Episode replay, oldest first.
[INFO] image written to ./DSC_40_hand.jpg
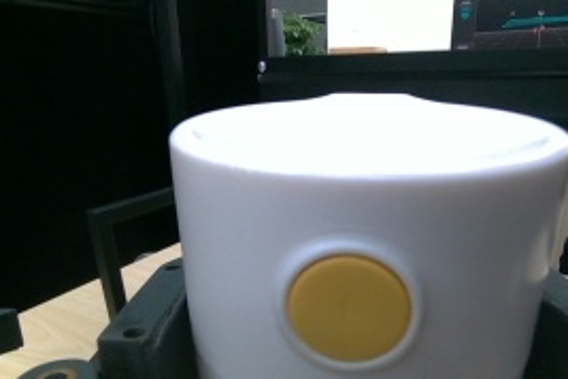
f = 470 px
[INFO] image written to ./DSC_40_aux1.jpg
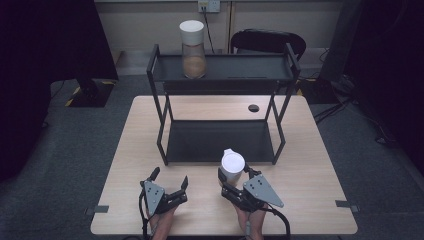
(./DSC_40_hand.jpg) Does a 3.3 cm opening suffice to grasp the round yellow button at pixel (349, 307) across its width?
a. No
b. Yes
b
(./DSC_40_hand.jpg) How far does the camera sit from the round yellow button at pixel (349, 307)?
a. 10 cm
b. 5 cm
b
